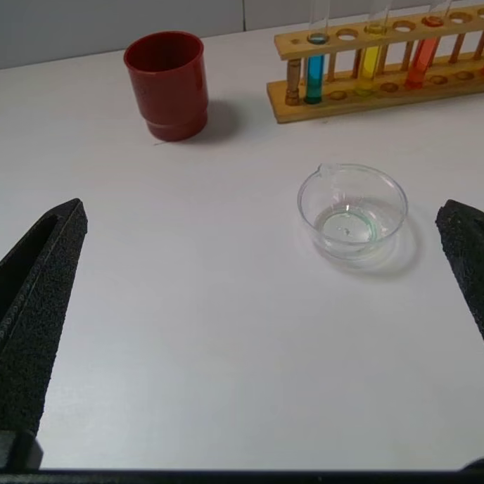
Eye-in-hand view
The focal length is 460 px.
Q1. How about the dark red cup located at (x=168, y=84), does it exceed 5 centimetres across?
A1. Yes.

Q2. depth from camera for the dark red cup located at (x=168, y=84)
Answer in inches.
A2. 17.4 inches.

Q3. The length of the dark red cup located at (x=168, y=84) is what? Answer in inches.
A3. 4.5 inches.

